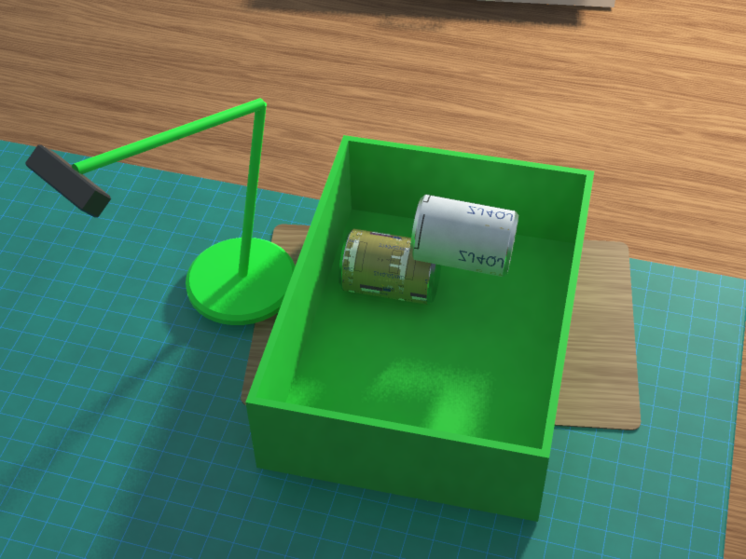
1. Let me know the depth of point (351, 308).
~1.40 m.
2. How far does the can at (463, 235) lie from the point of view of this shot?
~1.29 m.
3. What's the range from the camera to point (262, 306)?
~1.38 m.
